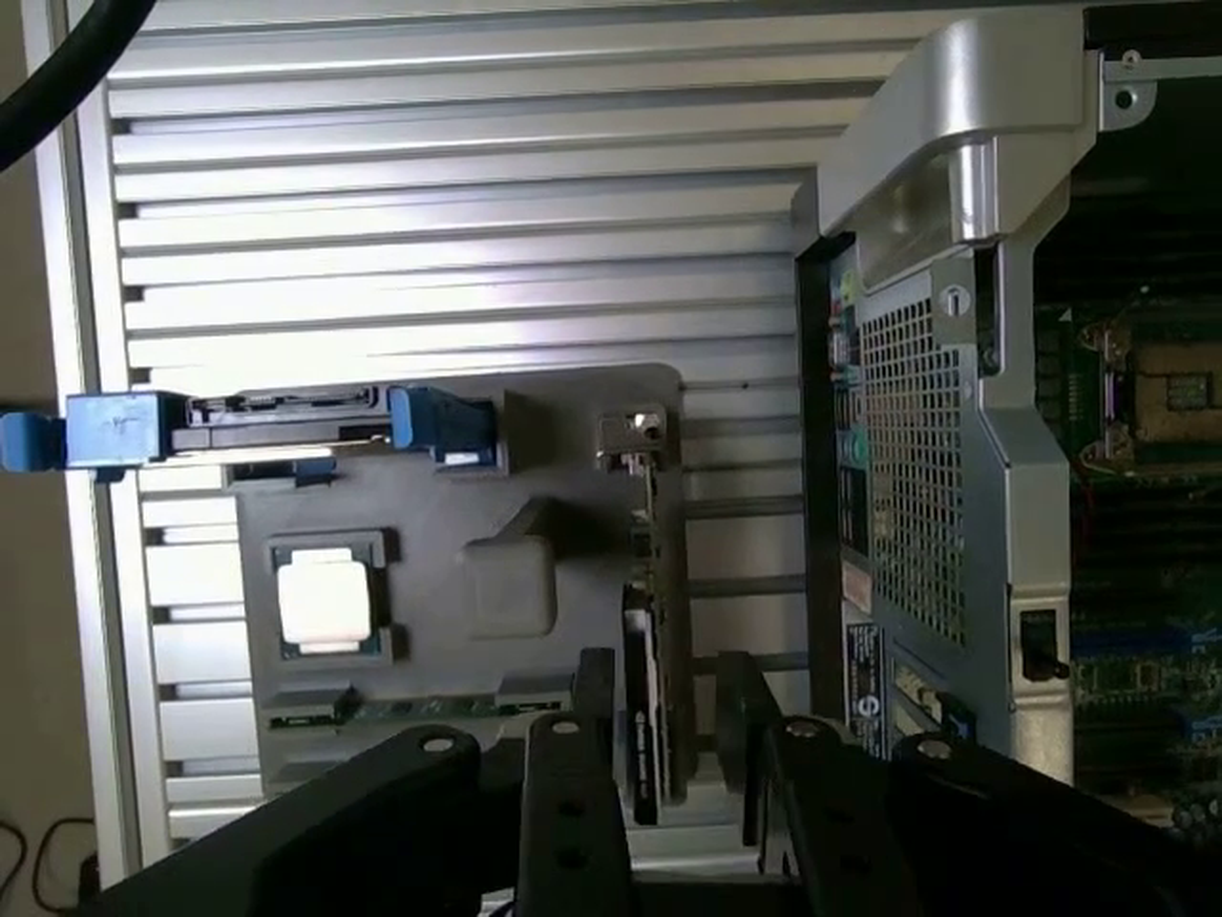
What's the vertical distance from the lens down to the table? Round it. 37 centimetres.
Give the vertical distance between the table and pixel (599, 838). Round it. 29 centimetres.
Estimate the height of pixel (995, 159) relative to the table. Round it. 17 centimetres.
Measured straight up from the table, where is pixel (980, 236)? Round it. 16 centimetres.
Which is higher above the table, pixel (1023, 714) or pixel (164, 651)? Pixel (1023, 714).
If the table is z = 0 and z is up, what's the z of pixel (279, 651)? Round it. 2 centimetres.
